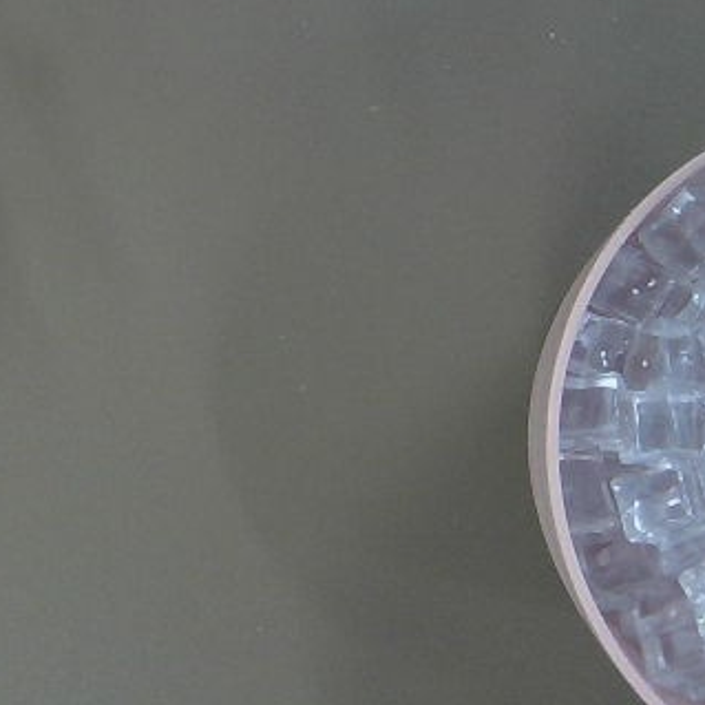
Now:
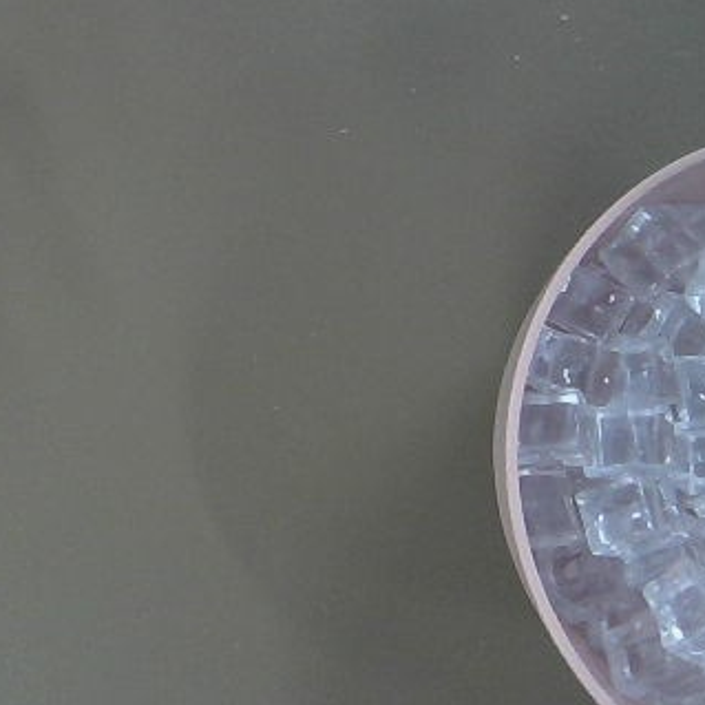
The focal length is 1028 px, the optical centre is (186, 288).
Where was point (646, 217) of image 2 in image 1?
[689, 199]
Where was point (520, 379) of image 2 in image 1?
[562, 361]
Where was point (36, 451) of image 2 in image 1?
[58, 430]
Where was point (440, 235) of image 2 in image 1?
[472, 215]
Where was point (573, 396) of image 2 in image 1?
[612, 380]
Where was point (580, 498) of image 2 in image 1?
[615, 484]
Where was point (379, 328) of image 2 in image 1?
[408, 309]
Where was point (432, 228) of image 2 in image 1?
[463, 208]
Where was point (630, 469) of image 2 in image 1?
[669, 455]
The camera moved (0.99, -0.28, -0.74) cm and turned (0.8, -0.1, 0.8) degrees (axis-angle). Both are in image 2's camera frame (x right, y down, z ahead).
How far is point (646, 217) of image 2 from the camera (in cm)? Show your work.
Same point in image 1: (689, 199)
Lens distortion: small
Without the rotation = (689, 199) rotated by (-0.8, 0.1, -0.8) degrees = (689, 206)
Shift in x = 689 - 646 = 43 px
Pixels from centre = 689 - 186 = 503 px
Depth = (focal length * move right - pixels from centre * move ahead) / shift = (1028 * 0.99 - 503 * (-0.74)) / 43 = (1017.72 - (-372.22)) / 43 = 1389.94 / 43 = 32.3 cm
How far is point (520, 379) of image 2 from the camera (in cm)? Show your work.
Same point in image 1: (562, 361)
Lens distortion: small
Without the rotation = (562, 361) rotated by (-0.8, 0.1, -0.8) degrees = (566, 370)
Shift in x = 566 - 520 = 46 px
Pixels from centre = 566 - 186 = 380 px
Depth = (focal length * move right - pixels from centre * move ahead) / shift = (1028 * 0.99 - 380 * (-0.74)) / 46 = (1017.72 - (-281.2)) / 46 = 1298.92 / 46 = 28.2 cm
